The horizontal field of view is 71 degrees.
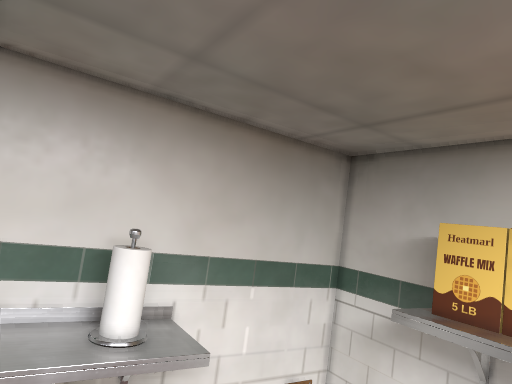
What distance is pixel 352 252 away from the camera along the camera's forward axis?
1.544 m

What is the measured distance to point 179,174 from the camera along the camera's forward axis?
1193 millimetres

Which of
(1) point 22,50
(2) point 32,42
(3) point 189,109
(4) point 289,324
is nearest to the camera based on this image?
(2) point 32,42

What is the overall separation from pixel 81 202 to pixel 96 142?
7.12 inches

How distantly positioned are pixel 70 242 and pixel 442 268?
1.056 m

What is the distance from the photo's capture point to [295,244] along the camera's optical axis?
4.797 feet

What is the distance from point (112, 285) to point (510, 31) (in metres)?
0.980

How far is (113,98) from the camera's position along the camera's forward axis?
1080 millimetres

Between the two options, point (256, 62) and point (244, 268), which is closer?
point (256, 62)

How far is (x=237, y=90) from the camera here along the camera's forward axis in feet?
3.318

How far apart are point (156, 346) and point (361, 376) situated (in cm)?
89.2

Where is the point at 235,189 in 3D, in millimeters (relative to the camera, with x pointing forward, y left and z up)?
(1309, 75, 9)

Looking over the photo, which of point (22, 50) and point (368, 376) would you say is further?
point (368, 376)

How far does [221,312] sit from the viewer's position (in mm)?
1276

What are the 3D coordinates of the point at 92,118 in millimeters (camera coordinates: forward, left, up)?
(1048, 479, 215)

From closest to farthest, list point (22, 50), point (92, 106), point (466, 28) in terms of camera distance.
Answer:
point (466, 28)
point (22, 50)
point (92, 106)

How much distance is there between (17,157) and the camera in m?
0.949

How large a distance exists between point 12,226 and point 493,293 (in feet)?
4.104

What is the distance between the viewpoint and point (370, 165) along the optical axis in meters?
1.539

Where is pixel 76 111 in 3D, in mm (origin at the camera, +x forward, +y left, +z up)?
(1025, 515, 231)

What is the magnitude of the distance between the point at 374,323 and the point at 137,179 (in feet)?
3.403

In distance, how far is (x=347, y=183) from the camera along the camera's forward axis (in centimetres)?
162.7
